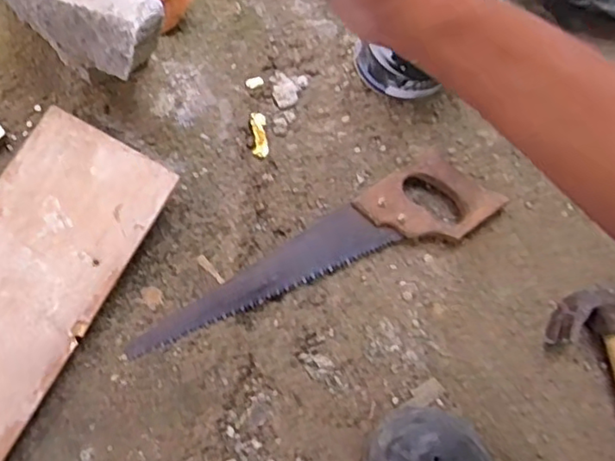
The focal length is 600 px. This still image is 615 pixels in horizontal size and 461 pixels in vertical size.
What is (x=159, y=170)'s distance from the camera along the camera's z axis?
606mm

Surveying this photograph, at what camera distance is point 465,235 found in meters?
0.72

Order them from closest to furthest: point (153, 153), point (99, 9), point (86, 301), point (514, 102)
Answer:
point (514, 102), point (99, 9), point (86, 301), point (153, 153)

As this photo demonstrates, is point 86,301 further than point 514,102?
Yes

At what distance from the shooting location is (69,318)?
566mm

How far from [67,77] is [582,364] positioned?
63.4cm

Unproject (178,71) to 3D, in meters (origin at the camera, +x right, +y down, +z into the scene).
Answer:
(-0.155, -0.191, 0.685)

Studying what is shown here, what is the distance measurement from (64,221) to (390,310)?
35.8cm

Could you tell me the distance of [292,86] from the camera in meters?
0.73

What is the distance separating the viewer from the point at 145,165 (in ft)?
1.98

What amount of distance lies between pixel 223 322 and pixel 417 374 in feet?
0.66

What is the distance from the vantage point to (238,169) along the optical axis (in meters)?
0.68

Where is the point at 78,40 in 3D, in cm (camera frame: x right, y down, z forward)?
(-23.2, -19.3, 55.7)

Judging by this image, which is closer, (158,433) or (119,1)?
(119,1)

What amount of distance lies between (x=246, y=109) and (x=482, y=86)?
41.1 centimetres

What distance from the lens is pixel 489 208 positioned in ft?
2.38

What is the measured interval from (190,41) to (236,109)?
102 mm

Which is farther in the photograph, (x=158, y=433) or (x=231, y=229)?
(x=231, y=229)

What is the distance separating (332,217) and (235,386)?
0.21 meters

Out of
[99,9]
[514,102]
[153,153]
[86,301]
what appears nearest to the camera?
[514,102]

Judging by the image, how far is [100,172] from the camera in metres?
0.60

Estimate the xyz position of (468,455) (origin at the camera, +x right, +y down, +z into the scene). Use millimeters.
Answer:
(128, 192, 605)

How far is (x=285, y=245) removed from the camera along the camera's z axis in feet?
2.18
